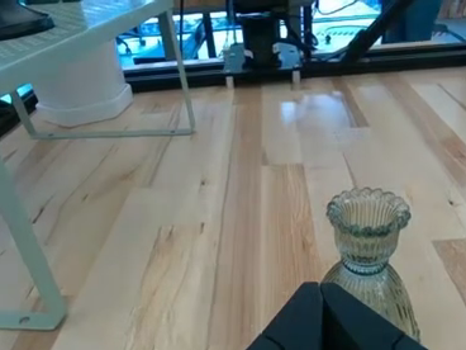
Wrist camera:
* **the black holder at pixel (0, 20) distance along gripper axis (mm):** 242
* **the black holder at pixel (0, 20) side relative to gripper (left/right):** left
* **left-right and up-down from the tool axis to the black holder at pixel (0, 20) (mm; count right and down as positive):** [-223, -101]
